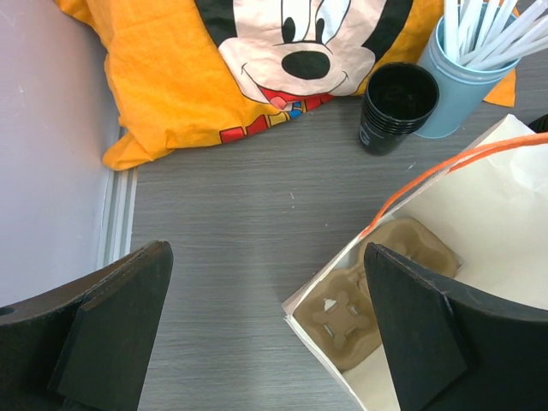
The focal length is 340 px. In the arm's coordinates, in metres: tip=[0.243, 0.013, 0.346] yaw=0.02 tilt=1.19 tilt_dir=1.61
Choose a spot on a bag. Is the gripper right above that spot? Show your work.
Bag: pixel (482, 201)
Spot straight below the gripper: (281, 293)
Gap right in the picture ≈ 0.189 m
Gap up in the picture ≈ 0.070 m
Picture right, in the arm's axes = (cos(yaw), sin(yaw)) = (cos(0.02), sin(0.02)) = (1.000, 0.020)
Picture up, in the arm's axes = (-sin(yaw), cos(yaw)) = (-0.020, 1.000)
Move = gap right · picture right + gap up · picture up = 0.189 · (1.000, 0.020) + 0.070 · (-0.020, 1.000) = (0.188, 0.074) m
Target = tip + move = (0.243, 0.013) + (0.188, 0.074) = (0.431, 0.087) m
Length of the move = √(0.188² + 0.074²) = 0.202 m
Lined up (within 0.02 m)? 0.202 ≥ 0.02, so no
